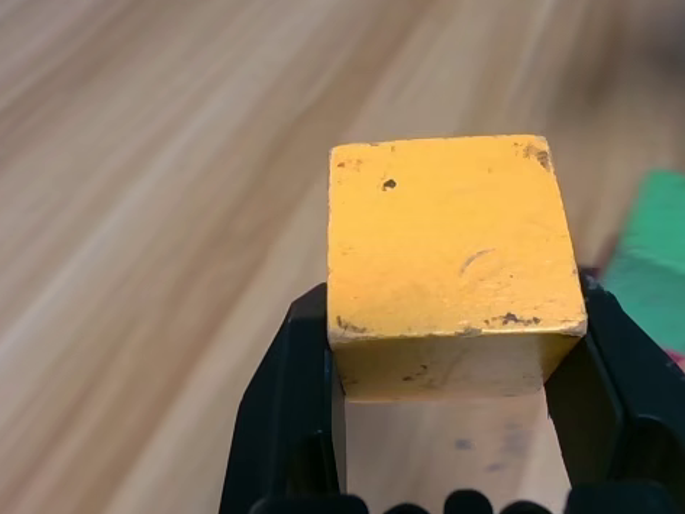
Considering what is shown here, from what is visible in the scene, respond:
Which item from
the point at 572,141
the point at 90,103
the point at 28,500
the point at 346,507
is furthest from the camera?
the point at 90,103

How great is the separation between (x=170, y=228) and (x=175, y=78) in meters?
0.13

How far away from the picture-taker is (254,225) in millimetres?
293

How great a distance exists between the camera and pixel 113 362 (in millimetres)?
249

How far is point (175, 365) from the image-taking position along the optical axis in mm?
246

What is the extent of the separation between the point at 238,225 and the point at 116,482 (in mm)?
132

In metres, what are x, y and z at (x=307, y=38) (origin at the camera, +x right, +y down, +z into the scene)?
(-0.024, -0.149, 0.392)

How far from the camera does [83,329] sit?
0.26 m

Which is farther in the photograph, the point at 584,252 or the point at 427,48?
the point at 427,48

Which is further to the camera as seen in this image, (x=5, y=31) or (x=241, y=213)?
(x=5, y=31)

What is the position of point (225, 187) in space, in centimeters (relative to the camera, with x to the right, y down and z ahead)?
(-6.3, -3.7, 31.0)

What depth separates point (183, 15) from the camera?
42.0 centimetres

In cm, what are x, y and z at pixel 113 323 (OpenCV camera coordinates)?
(-10.4, 3.0, 26.1)

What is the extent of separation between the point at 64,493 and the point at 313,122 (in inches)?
8.93

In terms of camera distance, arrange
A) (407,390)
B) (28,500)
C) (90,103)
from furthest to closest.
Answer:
1. (90,103)
2. (28,500)
3. (407,390)

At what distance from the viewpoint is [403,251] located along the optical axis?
3.95 inches

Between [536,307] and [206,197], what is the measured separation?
241 millimetres

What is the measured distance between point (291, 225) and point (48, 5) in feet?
0.98

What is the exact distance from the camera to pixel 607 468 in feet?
0.27

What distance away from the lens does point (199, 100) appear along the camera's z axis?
1.170 ft

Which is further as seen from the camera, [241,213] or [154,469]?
[241,213]

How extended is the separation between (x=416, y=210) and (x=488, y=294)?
0.068ft

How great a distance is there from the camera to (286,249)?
0.28 meters
